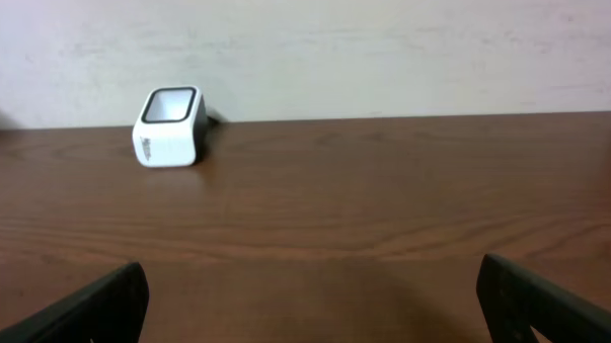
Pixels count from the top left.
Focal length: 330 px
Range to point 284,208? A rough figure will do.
39 cm
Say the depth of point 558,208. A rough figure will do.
37 cm
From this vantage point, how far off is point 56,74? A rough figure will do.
57 cm
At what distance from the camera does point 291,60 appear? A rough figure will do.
55 cm
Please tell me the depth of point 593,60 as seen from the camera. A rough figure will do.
54 cm
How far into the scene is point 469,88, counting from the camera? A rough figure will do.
57 cm
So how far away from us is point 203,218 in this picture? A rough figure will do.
38 cm
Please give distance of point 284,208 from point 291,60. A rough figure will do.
28 cm
